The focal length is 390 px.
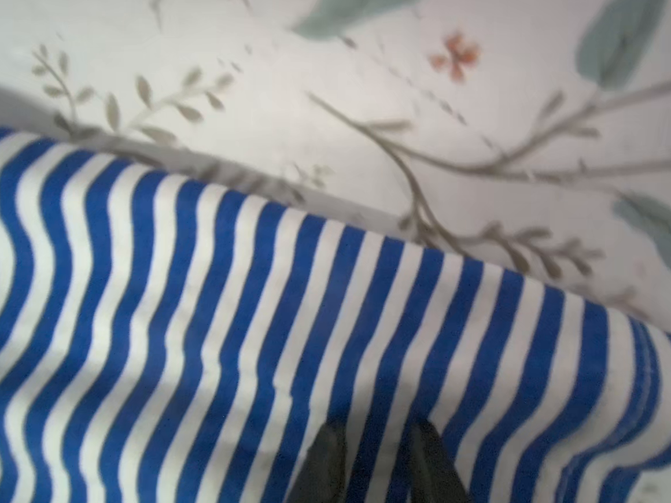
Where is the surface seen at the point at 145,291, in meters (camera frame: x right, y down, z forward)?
(-0.045, 0.009, 0.101)

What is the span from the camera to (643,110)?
3.13 inches

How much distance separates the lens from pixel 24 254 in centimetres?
10.4

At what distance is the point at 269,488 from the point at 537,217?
0.291 feet

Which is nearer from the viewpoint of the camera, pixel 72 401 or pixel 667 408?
pixel 667 408

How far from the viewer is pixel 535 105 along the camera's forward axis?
8.4 centimetres

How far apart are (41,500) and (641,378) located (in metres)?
0.15

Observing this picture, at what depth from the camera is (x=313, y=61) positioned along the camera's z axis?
0.301 feet

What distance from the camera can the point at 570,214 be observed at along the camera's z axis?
3.38 inches

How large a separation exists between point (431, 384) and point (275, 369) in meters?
0.04

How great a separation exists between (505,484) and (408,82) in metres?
0.09

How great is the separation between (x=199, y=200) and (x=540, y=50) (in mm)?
86

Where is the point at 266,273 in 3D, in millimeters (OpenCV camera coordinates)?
(-16, 4, 94)

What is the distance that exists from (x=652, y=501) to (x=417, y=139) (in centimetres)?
10.2

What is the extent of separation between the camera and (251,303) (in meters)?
0.10

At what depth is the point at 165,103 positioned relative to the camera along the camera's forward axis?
10.0 cm

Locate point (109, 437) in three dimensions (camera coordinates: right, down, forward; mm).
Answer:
(-55, 42, 106)

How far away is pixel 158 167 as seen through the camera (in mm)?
102

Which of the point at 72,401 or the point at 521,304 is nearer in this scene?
the point at 521,304

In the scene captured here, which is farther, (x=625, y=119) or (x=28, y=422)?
(x=28, y=422)

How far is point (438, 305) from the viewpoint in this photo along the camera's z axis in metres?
0.09
